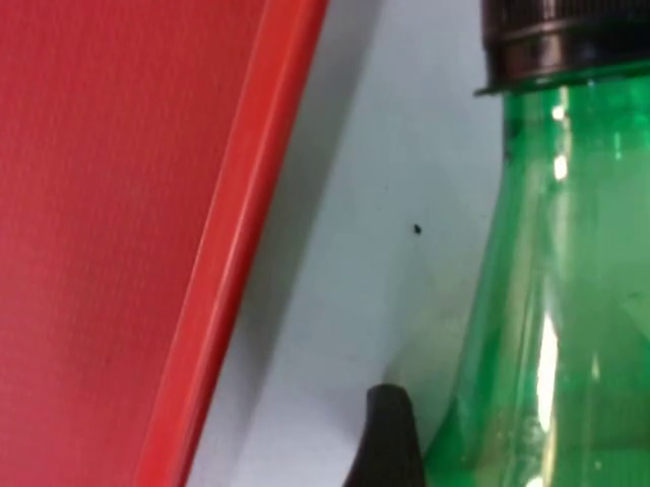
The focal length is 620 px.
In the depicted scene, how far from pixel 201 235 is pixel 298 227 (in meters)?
0.018

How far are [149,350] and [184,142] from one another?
3.9cm

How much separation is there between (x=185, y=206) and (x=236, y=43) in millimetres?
29

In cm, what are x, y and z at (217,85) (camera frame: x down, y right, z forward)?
(-3.0, -1.8, 10.5)

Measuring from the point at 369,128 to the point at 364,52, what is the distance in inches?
0.51

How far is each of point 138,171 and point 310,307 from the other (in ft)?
0.131

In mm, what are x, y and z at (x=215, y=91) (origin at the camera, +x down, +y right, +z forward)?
(-29, -18, 105)

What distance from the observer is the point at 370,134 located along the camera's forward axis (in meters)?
0.112

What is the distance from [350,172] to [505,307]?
0.122 ft

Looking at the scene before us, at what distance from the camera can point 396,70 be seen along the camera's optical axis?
0.361ft

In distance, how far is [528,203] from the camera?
106 millimetres

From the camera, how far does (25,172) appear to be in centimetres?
11.0

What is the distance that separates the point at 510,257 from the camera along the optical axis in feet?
0.361

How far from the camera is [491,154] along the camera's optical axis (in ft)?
0.369

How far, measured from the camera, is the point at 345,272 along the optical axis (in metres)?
0.117

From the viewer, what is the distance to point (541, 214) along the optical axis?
0.343ft

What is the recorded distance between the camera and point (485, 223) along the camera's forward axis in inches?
4.53

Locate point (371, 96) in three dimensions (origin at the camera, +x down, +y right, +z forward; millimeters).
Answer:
(-29, 8, 111)
